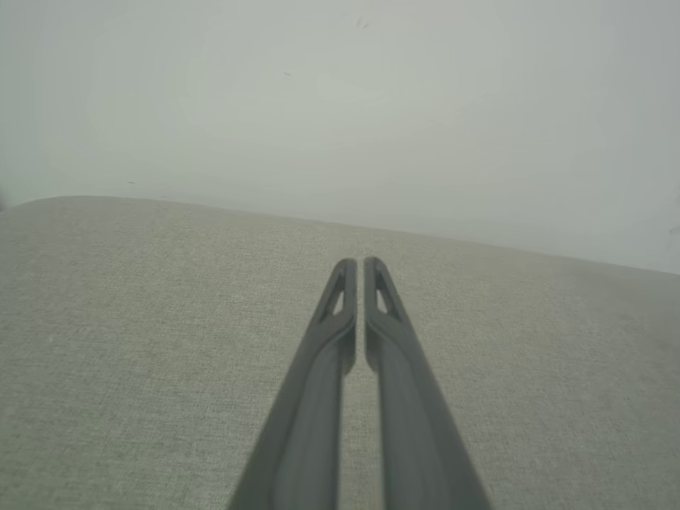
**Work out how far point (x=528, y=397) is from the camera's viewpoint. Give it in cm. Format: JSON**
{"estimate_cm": 25.0}

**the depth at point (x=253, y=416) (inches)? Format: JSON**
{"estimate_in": 8.6}

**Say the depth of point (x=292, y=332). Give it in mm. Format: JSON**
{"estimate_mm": 280}

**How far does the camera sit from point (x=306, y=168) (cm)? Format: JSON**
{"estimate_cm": 63.9}

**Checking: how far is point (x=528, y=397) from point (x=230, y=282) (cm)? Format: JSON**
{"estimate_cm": 26.4}

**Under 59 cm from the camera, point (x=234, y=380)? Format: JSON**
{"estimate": true}

